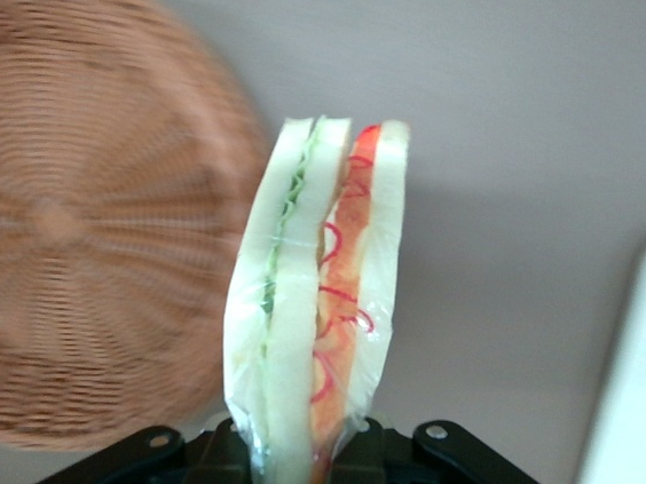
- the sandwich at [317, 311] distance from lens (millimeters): 111
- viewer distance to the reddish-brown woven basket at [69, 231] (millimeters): 297
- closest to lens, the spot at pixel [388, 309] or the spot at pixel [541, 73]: spot at pixel [388, 309]
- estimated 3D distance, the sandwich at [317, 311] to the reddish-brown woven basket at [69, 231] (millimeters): 250
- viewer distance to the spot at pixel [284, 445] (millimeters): 103
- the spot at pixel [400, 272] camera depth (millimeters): 298
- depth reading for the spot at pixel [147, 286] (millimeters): 303
